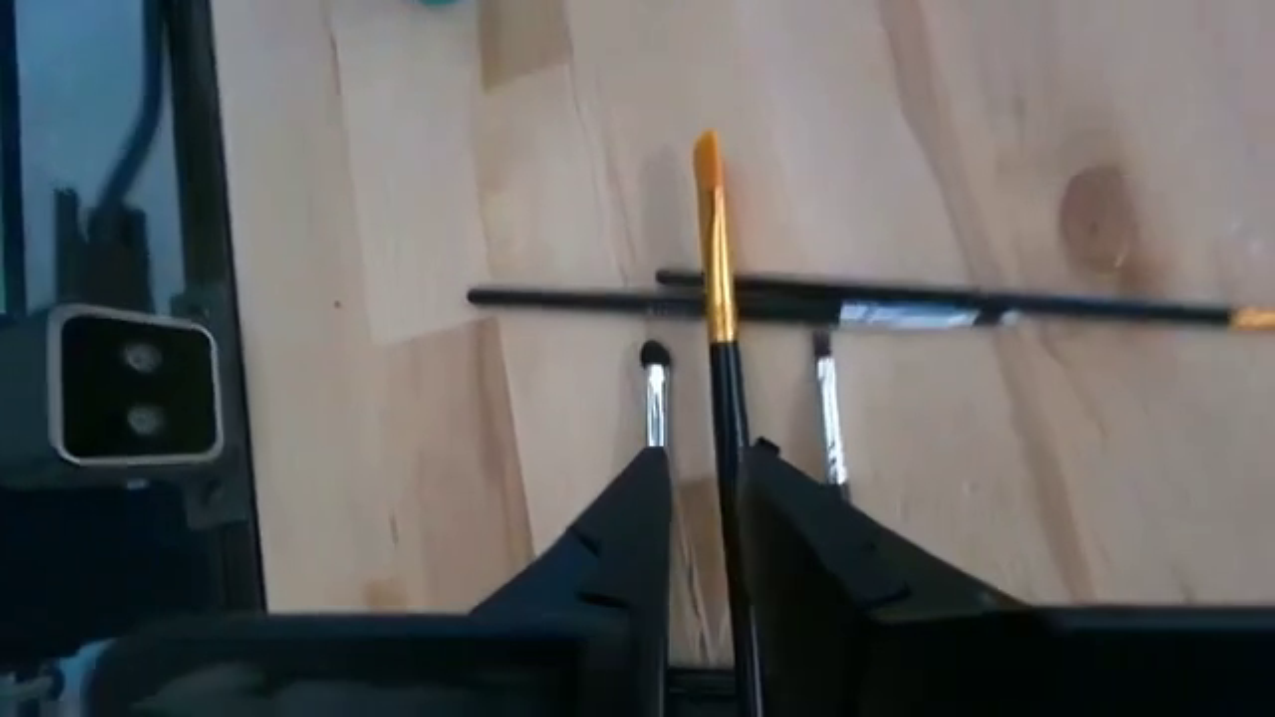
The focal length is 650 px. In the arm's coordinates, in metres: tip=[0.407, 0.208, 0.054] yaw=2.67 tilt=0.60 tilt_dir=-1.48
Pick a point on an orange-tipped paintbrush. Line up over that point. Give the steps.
Orange-tipped paintbrush: pixel (712, 261)
Spot straight below the gripper: (770, 461)
Offset right in the picture ≈ -0.011 m
Offset up in the picture ≈ 0.050 m
Picture right, in the arm's axes = (cos(yaw), sin(yaw)) = (cos(2.67), sin(2.67)) = (-0.891, 0.454)
Picture up, in the arm's axes = (-sin(yaw), cos(yaw)) = (-0.454, -0.891)
Move = offset right × picture right + offset up × picture up = -0.011 × (-0.891, 0.454) + 0.050 × (-0.454, -0.891) = (-0.013, -0.050) m
New position = tip + move = (0.407, 0.208) + (-0.013, -0.050) = (0.394, 0.158) m
Distance to move = √((-0.013)² + (-0.050)²) = 0.052 m
Lined up already (within 0.02 m)? 0.052 ≥ 0.02, so no
